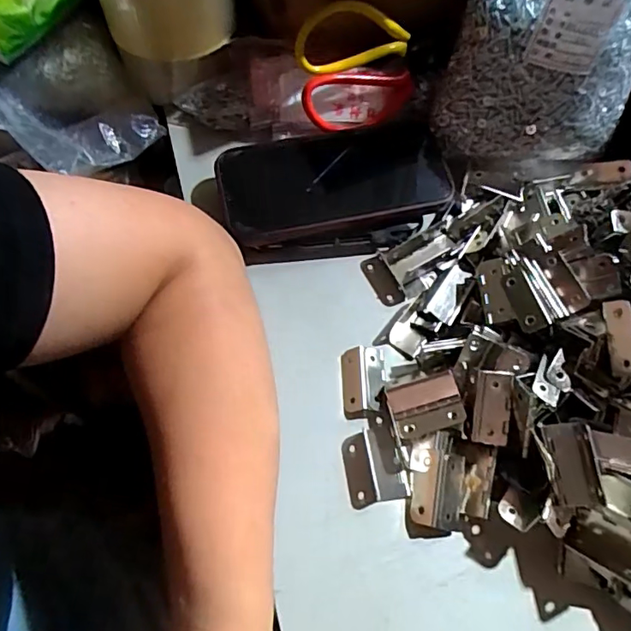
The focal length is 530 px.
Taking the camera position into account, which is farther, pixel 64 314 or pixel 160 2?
pixel 160 2

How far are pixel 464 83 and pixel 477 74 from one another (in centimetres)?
1.1

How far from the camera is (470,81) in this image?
0.36 m

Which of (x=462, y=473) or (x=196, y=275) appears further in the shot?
(x=462, y=473)

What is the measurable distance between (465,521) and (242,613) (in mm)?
135

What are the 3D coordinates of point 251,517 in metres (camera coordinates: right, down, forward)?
(-0.032, 0.100, 0.266)

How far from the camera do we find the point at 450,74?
0.38 metres

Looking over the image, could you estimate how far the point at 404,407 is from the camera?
0.32m

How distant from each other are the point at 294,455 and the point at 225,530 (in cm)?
7.2

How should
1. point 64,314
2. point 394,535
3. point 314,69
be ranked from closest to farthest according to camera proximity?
point 64,314
point 394,535
point 314,69

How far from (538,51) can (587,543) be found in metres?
0.29

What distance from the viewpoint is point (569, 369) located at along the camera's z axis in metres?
0.30

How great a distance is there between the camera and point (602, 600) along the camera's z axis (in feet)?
0.96

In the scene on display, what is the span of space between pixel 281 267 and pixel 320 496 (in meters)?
0.15

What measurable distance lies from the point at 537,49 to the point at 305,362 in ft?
0.81

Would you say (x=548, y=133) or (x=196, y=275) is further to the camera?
(x=548, y=133)

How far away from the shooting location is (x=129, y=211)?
0.26 meters

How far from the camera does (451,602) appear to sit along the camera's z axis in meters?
0.29

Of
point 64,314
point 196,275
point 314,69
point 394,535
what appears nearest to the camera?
point 64,314

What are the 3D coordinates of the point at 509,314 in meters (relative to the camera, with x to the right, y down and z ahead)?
(0.119, -0.001, 0.326)

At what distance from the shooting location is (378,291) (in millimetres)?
366

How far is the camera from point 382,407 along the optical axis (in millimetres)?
328

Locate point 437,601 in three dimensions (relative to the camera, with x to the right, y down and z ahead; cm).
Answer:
(6.5, 15.2, 29.0)
